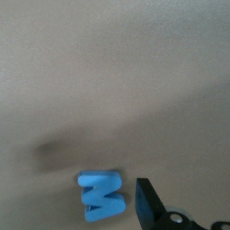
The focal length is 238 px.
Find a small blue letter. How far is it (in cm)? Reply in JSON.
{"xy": [101, 196], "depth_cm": 17.5}
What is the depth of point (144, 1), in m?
0.155
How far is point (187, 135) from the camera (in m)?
0.170
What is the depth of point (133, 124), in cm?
17.0
